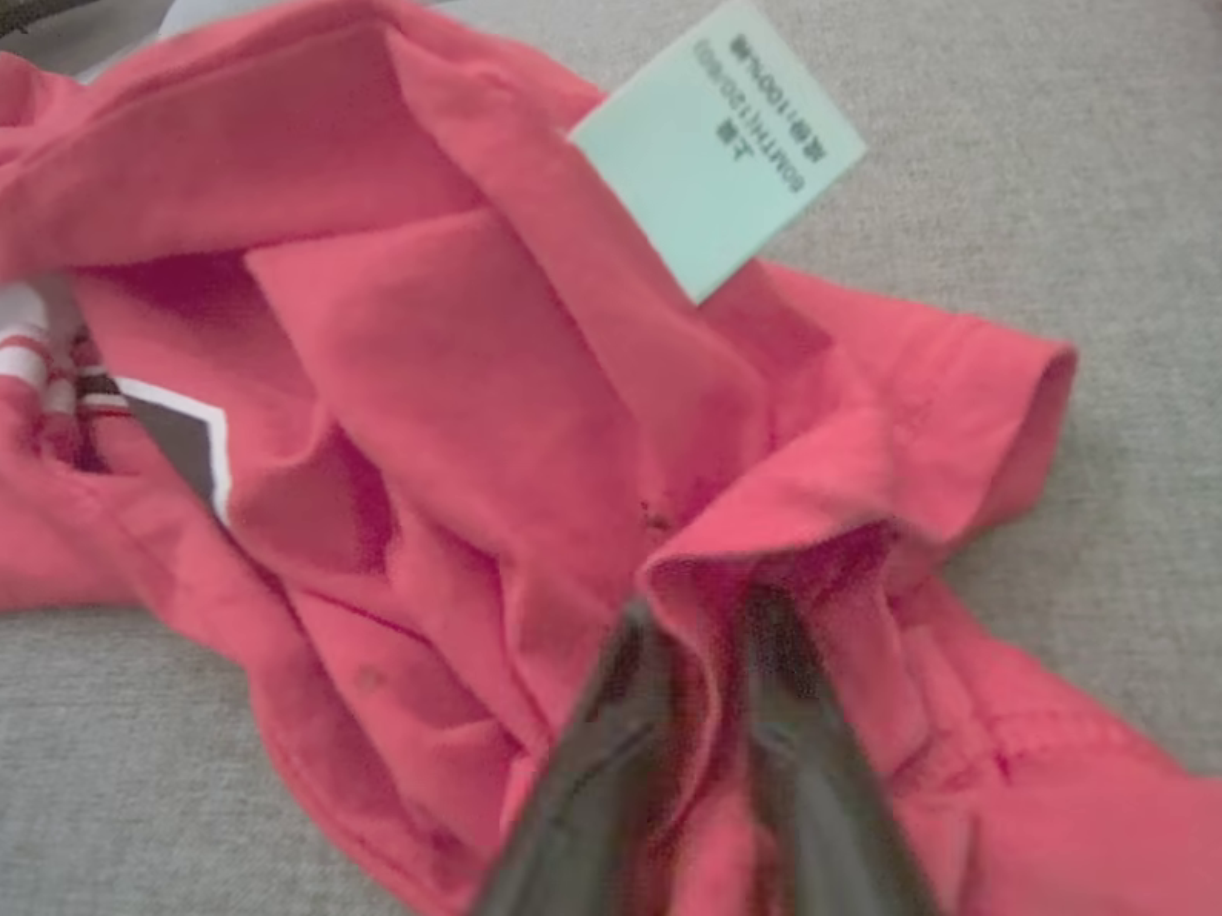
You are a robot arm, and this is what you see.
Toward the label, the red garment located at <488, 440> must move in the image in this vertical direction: up.
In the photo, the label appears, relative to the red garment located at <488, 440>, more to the right.
